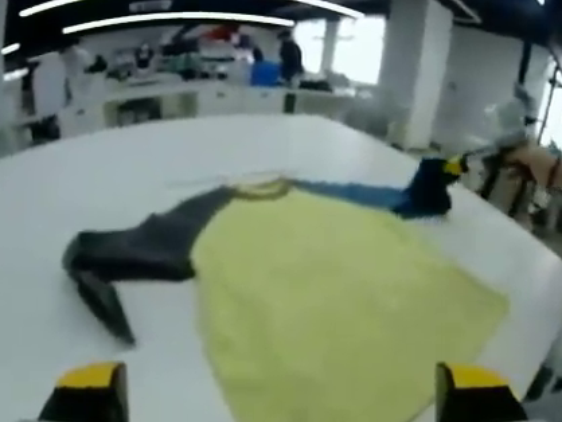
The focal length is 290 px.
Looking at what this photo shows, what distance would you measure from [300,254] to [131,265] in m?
0.205

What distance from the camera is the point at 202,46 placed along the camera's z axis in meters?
4.872

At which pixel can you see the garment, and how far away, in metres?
(330,300), 0.292 metres

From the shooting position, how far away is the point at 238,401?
0.185 meters

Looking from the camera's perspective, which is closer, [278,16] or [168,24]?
[168,24]

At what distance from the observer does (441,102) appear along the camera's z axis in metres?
4.095

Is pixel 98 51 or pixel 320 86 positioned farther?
pixel 98 51

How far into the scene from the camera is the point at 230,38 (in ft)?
16.334

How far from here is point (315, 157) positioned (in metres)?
0.718

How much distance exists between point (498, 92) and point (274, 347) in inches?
190.84

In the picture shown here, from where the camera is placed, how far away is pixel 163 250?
1.071 feet

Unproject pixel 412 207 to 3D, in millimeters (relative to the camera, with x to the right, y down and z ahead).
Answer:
(248, -12, 506)

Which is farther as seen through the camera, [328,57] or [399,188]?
[328,57]

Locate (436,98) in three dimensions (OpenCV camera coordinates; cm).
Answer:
(238.6, -182.8, 377.7)

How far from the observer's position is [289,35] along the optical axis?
17.419 feet

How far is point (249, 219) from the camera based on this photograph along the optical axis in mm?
415

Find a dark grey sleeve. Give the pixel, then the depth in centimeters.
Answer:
(128,256), 29.1 centimeters

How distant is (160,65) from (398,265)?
5607mm

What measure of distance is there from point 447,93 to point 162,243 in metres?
5.118
